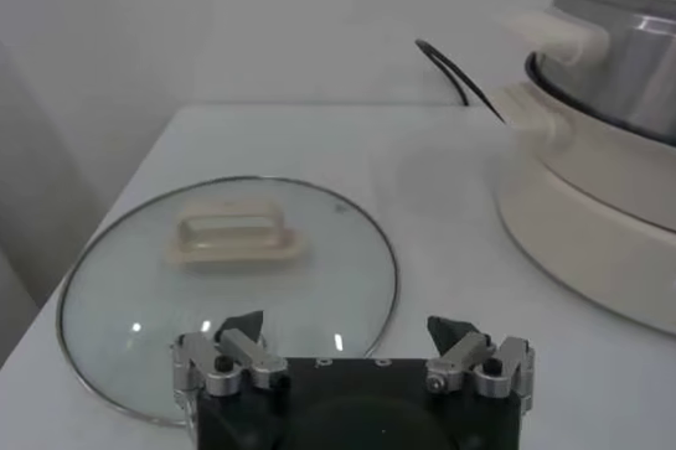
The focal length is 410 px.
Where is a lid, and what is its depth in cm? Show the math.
Position in the image: (243, 244)
Edge pixels: (63, 349), (381, 231)
Size in pixels = √((381 − 63)² + (349 − 231)²) = 339 px
Real size ≈ 27.9 cm
Distance from the camera = focal length × real size / size in pixels = 410 × 27.9 / 339 = 33.7 cm
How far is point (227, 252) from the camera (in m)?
0.334
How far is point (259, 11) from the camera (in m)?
0.565
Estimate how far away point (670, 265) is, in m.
0.281
